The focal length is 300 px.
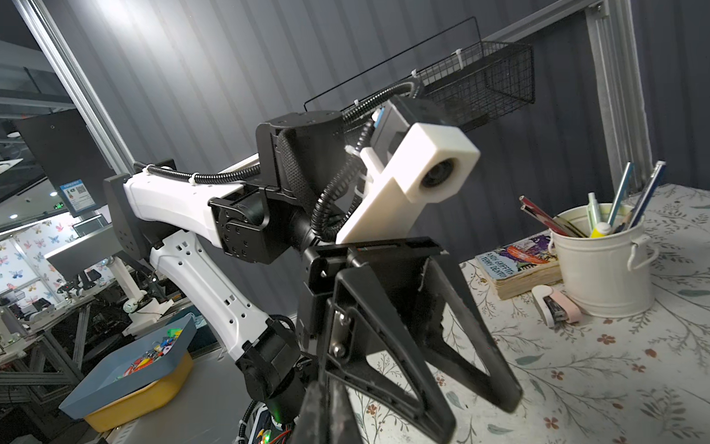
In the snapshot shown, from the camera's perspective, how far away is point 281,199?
24.8 cm

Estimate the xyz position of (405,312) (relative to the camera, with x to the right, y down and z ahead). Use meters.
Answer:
(0.033, 0.059, 0.209)

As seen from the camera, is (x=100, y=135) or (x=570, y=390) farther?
(x=100, y=135)

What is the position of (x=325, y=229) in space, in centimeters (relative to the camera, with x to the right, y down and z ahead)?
(-2.5, 0.5, 23.0)

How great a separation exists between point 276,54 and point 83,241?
711 millimetres

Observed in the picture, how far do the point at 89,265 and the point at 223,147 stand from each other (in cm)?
58.4

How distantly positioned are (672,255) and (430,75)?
1.546 feet

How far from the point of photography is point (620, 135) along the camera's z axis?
68.4 centimetres

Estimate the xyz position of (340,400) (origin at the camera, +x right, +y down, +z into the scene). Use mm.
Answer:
(-5, 47, 82)

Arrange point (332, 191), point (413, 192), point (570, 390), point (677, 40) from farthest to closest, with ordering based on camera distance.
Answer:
point (677, 40) > point (570, 390) > point (332, 191) > point (413, 192)

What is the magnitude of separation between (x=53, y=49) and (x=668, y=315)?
1.120 m

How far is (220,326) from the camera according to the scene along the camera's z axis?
41.3 cm

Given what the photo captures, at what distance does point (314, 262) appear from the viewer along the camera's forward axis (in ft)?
0.569

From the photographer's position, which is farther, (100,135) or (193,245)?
(100,135)

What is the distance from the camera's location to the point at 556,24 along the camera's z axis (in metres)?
0.636

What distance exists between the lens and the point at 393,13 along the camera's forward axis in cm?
60.8

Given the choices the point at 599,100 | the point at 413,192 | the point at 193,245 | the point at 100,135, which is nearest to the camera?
the point at 413,192

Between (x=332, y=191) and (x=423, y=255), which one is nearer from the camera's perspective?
(x=423, y=255)

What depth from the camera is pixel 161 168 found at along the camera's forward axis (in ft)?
1.290

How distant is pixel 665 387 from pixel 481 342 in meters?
0.319

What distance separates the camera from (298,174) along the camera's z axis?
22.4cm

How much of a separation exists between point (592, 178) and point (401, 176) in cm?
76.2

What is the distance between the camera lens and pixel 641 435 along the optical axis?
0.992 feet
